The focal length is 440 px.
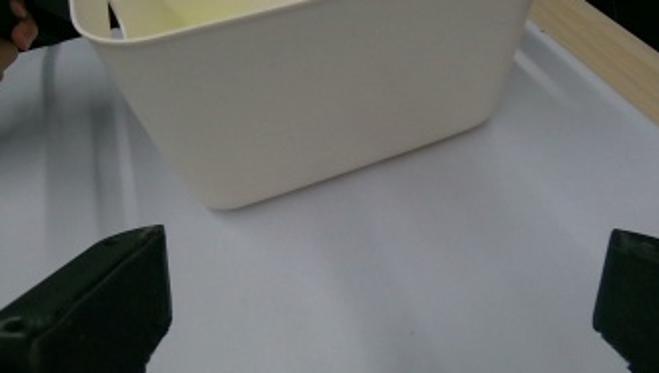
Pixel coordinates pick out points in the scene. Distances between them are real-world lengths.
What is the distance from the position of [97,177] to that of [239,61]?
20.3 centimetres

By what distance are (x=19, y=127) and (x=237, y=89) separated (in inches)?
11.01

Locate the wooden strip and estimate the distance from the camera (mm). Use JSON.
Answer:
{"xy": [655, 87], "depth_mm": 382}

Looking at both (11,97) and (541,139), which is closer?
(541,139)

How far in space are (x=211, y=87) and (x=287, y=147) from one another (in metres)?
0.068

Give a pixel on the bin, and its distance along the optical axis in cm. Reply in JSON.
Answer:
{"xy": [315, 77], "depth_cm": 23.3}

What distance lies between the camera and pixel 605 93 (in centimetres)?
35.3

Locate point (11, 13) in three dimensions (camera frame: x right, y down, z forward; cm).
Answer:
(-22.3, -12.1, 31.3)

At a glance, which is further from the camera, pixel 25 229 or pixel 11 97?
pixel 11 97

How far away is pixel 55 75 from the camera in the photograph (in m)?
0.429

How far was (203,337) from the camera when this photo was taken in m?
0.260

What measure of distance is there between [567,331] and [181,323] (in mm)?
229

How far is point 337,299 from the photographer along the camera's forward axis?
0.266 metres

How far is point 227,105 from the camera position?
0.750 ft

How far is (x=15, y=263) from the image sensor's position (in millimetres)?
305

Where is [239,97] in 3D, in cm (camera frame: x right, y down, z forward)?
(-4.6, -4.6, 22.7)

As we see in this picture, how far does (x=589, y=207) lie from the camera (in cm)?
29.0

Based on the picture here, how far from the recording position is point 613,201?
29.2 centimetres

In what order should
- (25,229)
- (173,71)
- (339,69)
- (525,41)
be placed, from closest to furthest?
(173,71) < (339,69) < (25,229) < (525,41)
